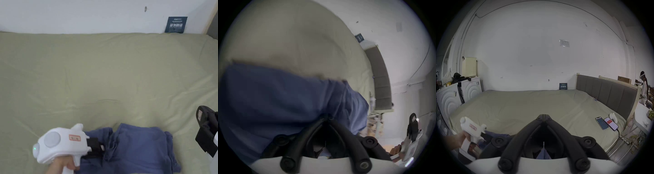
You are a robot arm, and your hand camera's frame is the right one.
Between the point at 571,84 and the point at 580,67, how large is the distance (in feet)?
1.41

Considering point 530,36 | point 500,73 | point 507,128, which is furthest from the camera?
point 500,73

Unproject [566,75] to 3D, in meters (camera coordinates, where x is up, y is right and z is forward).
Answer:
(0.241, 0.436, 1.256)

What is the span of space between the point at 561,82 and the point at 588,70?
77.2cm

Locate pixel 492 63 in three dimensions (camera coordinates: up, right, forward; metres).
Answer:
(0.513, -1.134, 1.031)

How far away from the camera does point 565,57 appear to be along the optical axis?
1165mm

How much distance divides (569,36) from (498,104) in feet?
5.76

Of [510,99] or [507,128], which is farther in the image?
[510,99]

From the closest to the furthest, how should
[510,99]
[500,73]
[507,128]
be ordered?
[507,128] → [510,99] → [500,73]

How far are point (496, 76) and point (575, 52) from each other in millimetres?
1762

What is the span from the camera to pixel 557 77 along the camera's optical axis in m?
1.25

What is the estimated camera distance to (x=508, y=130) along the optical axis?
0.32 meters

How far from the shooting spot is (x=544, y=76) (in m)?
1.22

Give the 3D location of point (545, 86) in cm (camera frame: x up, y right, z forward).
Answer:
(0.9, 0.3, 126.6)

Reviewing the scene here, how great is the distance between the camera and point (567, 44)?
109.9 centimetres

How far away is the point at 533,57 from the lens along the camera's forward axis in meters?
1.11

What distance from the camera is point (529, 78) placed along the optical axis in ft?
3.93

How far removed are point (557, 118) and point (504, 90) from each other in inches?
48.02

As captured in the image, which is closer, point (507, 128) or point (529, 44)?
point (507, 128)

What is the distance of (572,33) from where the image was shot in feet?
3.39

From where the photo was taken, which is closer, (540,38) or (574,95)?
(574,95)

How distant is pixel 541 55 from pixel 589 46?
122.6cm

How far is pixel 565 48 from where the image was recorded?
1121 millimetres
